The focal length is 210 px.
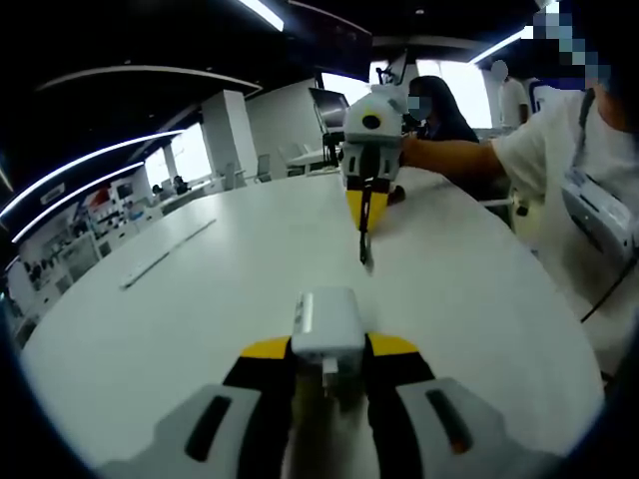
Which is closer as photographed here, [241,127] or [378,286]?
[378,286]

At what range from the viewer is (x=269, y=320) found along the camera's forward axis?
0.15 metres

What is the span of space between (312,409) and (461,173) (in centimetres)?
46.6

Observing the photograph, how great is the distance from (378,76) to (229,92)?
3622 millimetres

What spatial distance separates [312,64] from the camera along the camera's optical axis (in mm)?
688

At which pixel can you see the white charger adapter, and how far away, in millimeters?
[324, 322], 97 millimeters

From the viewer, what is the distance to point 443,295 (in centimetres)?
13.9

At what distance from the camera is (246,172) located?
4.04m

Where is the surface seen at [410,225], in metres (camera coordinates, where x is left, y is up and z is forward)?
(-0.113, 0.018, 0.256)

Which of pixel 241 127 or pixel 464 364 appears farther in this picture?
pixel 241 127

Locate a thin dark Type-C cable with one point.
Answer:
[363, 245]

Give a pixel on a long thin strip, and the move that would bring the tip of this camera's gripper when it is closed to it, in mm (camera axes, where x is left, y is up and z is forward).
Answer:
[166, 253], offset (319, 19, 218)

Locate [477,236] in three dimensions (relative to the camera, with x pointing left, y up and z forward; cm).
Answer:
(-17.9, 0.3, 19.6)

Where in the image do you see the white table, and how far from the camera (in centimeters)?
(199, 318), 16.5 centimeters

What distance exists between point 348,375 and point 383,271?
11.0cm

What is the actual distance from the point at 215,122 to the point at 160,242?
434.2cm

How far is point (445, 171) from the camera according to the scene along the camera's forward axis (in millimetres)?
364

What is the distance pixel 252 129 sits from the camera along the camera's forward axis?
15.159 ft

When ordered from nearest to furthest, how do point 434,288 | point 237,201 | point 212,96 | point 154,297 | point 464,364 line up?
1. point 464,364
2. point 434,288
3. point 154,297
4. point 237,201
5. point 212,96

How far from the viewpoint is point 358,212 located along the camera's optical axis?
0.24 metres

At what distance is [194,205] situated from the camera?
0.86 metres
